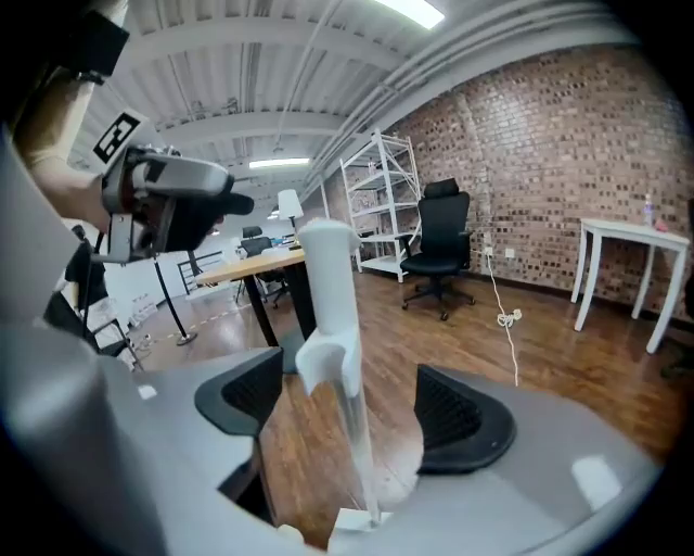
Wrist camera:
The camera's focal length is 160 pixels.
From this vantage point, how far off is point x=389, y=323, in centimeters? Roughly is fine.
130 centimeters
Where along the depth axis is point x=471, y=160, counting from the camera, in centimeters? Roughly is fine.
131 centimeters
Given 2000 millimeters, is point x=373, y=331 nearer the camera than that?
yep
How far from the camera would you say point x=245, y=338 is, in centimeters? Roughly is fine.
135 centimeters
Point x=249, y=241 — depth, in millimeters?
2176 millimeters
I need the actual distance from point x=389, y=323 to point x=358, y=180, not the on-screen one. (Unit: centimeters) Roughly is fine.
291 centimeters
